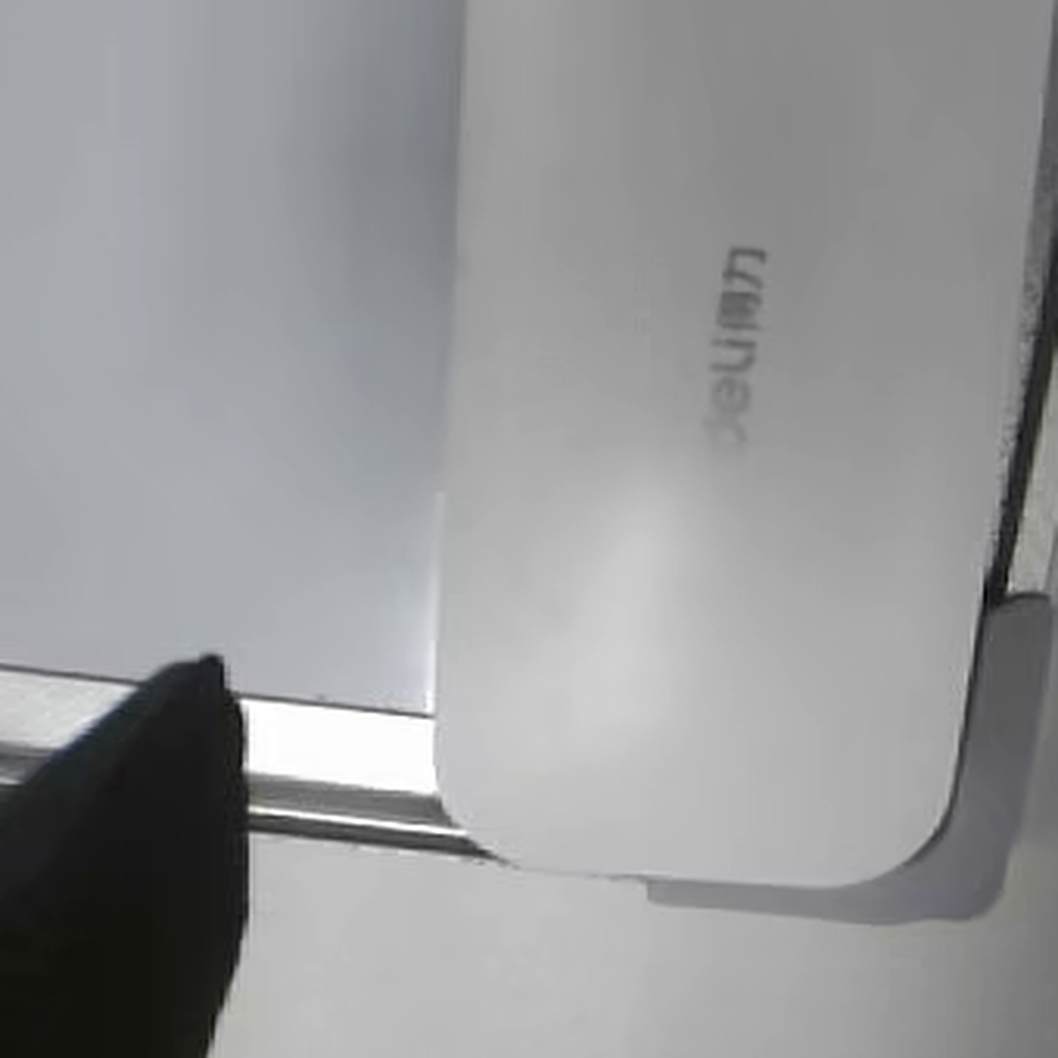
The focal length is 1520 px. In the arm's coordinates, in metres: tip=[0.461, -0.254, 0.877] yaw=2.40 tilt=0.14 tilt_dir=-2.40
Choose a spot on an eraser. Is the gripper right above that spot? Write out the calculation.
Eraser: pixel (735, 309)
Spot straight below the gripper: (644, 448)
Gap right in the picture: about 0.012 m
Gap up in the picture: about 0.018 m
Picture right, in the arm's axes = (cos(yaw), sin(yaw)) = (cos(2.40), sin(2.40)) = (-0.737, 0.675)
Picture up, in the arm's axes = (-sin(yaw), cos(yaw)) = (-0.675, -0.737)
Move = gap right * picture right + gap up * picture up = 0.012 * (-0.737, 0.675) + 0.018 * (-0.675, -0.737) = (-0.021, -0.005) m
Target = tip + move = (0.461, -0.254) + (-0.021, -0.005) = (0.440, -0.259) m
Distance to move = sqrt((-0.021)^2 + (-0.005)^2) = 0.022 m
Lined up (within 0.02 m)? 0.022 >= 0.02, so no
